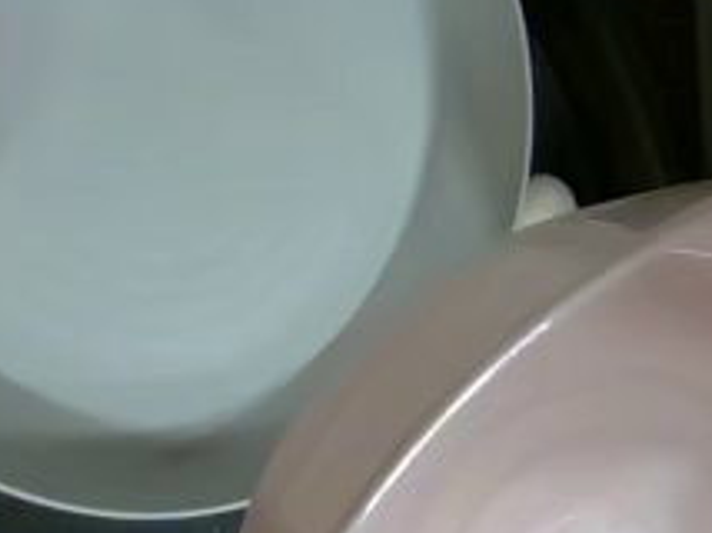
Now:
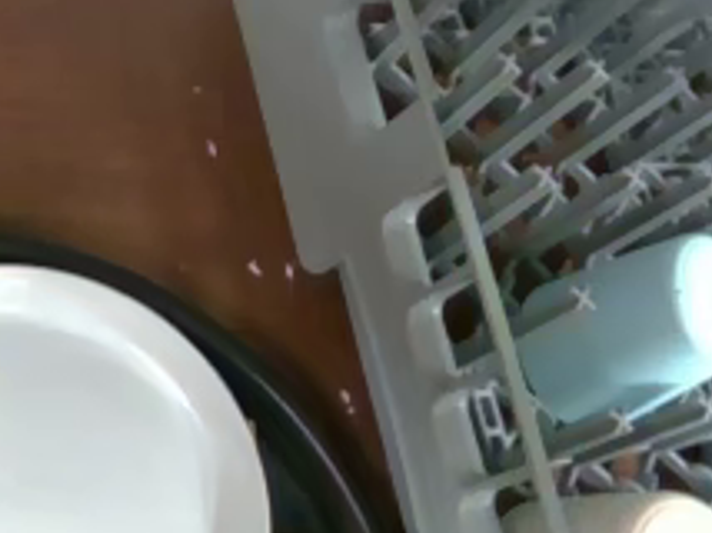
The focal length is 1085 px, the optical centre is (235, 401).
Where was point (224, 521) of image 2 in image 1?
[455, 139]
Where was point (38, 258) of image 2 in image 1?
out of view
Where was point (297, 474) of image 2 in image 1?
[570, 75]
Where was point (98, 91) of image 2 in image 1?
out of view
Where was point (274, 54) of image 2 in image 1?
out of view
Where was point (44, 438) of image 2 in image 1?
out of view
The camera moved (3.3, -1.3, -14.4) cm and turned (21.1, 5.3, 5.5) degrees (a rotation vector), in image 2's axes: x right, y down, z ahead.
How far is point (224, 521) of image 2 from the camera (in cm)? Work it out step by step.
Same point in image 1: (455, 139)
Lens distortion: small
With the camera's turn undone = (455, 139) rotated by (-21.1, -5.3, -5.5) degrees = (341, 530)
Disparity in x = 341 - 224 = 117 px
Pixels from centre = 341 - 235 = 106 px
Depth = (focal length × move right - pixels from centre × move ahead) / disparity = (1085 × 3.3 - 106 × (-14.4)) / 117 = (3580.5 - (-1526.4)) / 117 = 5106.9 / 117 = 43.6 cm
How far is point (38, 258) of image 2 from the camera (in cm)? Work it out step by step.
Same point in image 1: out of view, so can't triangulate
Depth ≈ 42.2 cm
